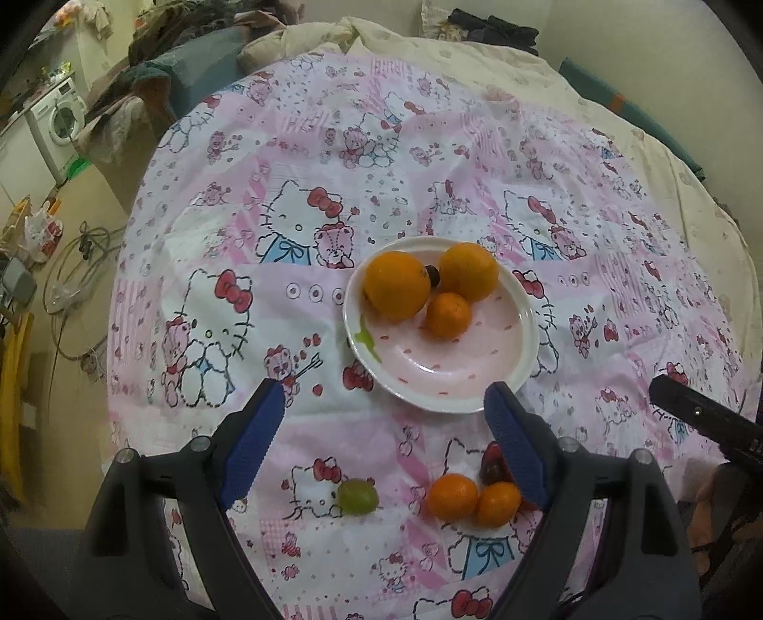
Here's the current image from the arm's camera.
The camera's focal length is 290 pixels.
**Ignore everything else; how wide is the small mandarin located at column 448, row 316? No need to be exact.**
approximately 4 cm

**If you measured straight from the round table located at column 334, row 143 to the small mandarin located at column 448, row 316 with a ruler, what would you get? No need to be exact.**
approximately 30 cm

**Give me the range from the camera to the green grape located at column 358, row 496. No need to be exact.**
approximately 19 cm

